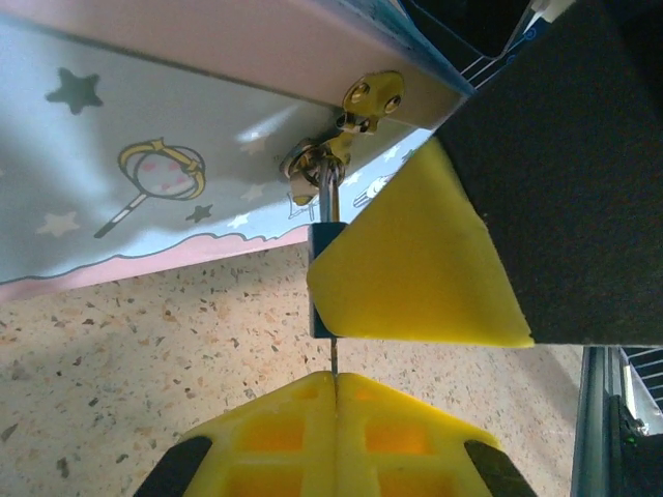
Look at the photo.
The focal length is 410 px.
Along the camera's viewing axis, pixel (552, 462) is 28.0 centimeters out.
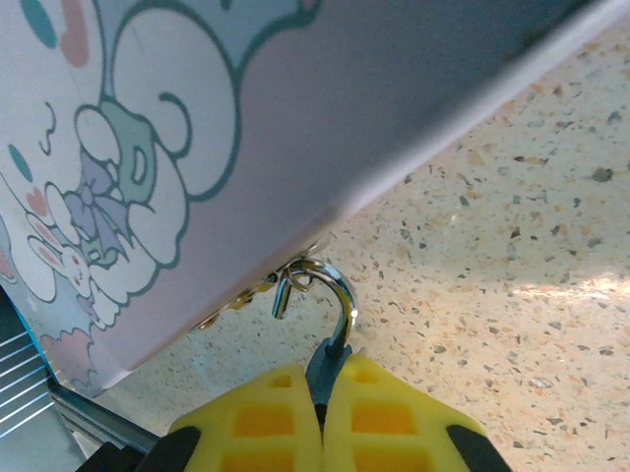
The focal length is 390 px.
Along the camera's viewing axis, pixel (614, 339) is 9.6 centimeters out.
